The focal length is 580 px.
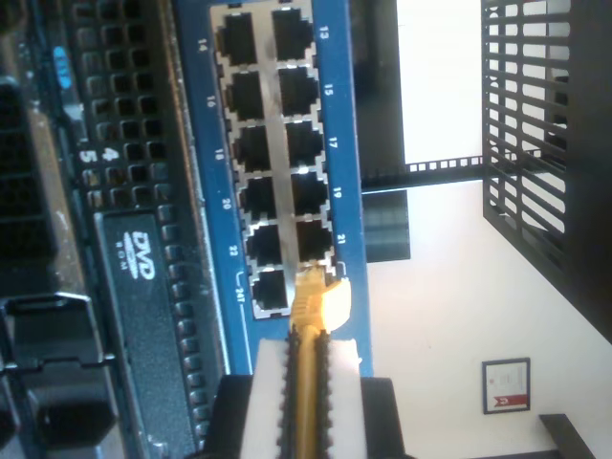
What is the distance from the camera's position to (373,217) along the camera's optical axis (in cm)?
291.0

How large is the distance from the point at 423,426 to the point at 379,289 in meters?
0.79

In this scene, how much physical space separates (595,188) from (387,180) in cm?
53.7

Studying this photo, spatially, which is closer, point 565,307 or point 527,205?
point 527,205

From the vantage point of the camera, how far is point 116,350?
167 mm

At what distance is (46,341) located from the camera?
0.536 ft

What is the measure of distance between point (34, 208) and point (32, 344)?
41 mm

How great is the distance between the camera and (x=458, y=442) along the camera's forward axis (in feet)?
10.18

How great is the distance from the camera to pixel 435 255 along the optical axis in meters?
2.92

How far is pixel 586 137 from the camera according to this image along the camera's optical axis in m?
0.35

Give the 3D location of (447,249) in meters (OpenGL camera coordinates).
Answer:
(0.667, -0.109, -2.906)

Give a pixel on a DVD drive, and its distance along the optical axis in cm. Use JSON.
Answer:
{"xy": [142, 258], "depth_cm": 15.7}

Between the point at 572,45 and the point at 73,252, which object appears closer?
the point at 73,252

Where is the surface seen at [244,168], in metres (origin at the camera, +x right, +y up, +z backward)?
(-0.019, 0.016, -0.162)

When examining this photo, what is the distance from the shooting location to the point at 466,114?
112.5 cm

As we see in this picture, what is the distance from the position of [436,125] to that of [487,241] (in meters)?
1.88

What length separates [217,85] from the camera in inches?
6.07

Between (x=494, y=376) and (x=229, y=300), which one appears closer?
(x=229, y=300)

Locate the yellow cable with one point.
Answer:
(304, 401)
